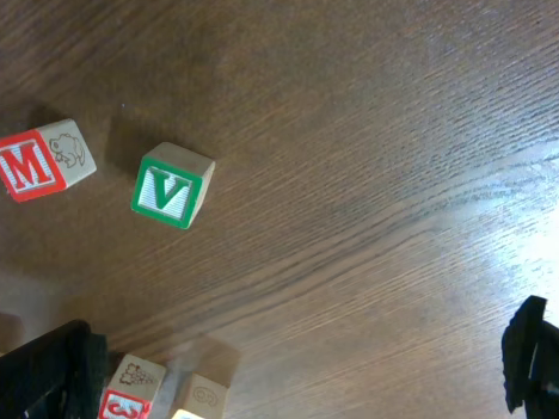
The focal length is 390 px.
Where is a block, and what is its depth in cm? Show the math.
Position in the image: (174, 170)
Edges: (158, 219), (184, 149)
Apparent span = √((184 - 158)² + (219 - 149)²) = 75 px
Physical span ≈ 3.8 cm
Distance from the camera = focal length · physical span / apparent span = 390 · 3.8 / 75 = 19.8 cm
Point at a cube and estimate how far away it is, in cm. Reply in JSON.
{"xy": [137, 377], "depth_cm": 25.3}
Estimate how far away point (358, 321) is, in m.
0.246
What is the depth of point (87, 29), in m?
0.186
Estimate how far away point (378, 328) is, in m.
0.248
